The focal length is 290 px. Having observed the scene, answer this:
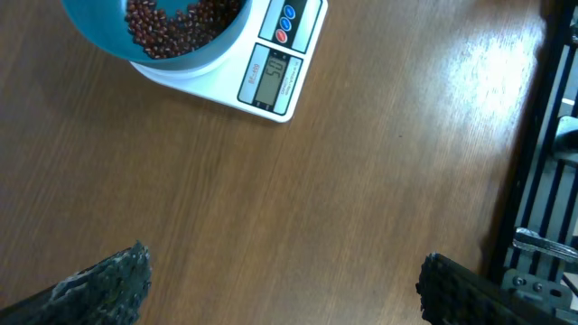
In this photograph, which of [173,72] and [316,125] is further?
[316,125]

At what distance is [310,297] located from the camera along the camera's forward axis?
1.054ft

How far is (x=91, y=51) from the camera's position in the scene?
34.7cm

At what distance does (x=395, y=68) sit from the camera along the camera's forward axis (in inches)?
13.37

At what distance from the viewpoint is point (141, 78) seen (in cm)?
34.3

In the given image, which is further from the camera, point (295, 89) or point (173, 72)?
point (295, 89)

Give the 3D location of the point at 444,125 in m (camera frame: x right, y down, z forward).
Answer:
(0.177, -0.044, 0.334)

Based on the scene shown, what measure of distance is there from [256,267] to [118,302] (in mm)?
257

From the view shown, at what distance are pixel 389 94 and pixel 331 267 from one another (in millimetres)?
207

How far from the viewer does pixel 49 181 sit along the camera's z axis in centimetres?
33.6

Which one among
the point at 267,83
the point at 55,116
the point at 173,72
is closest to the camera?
the point at 173,72

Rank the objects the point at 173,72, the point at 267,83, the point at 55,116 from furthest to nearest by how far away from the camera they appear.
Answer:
1. the point at 55,116
2. the point at 267,83
3. the point at 173,72

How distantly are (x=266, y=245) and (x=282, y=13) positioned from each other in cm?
25.9

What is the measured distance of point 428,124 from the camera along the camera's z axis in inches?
13.16

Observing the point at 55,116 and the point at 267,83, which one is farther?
the point at 55,116

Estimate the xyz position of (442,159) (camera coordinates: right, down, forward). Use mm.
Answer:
(173, -4, 331)

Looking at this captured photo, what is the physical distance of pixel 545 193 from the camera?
30.7 centimetres

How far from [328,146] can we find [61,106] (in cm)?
31.6

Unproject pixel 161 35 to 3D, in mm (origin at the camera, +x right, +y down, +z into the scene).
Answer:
(-133, -132, 301)

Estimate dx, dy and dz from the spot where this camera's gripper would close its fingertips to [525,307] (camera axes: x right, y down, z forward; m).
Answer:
(0.051, -0.003, -0.033)

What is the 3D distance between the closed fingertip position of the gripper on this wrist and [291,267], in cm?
24.3

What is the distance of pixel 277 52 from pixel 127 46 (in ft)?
0.502

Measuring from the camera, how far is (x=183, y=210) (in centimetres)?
33.0

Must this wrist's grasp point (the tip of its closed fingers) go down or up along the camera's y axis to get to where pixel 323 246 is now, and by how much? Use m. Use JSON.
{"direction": "down", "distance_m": 0.059}

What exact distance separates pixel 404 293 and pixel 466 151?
0.573 ft

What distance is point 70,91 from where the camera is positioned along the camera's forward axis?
344mm

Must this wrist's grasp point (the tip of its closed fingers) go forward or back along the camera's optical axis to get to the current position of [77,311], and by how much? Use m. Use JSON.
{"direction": "back", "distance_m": 0.031}
